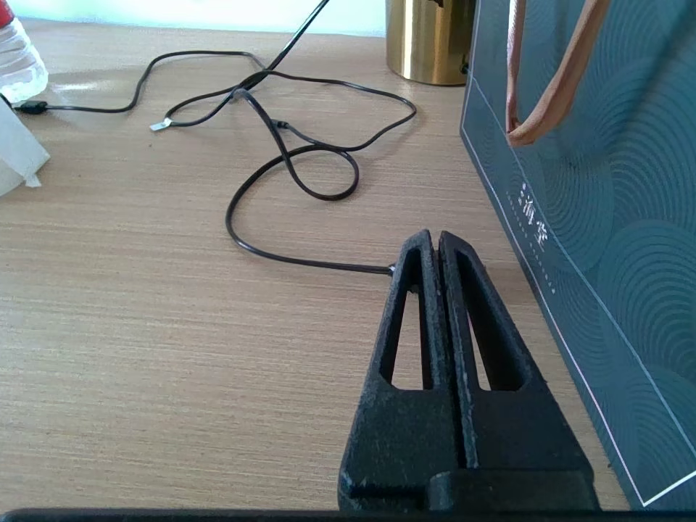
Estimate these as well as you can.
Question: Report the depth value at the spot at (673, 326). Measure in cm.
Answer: Roughly 16.0 cm.

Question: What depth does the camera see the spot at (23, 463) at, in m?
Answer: Around 0.242 m.

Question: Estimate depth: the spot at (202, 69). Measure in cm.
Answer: Maybe 51.5 cm.

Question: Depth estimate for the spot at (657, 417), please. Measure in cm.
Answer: 17.5 cm.

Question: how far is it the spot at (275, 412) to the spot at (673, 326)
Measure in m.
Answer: It's about 0.187 m.

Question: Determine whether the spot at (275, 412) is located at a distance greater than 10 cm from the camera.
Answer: Yes

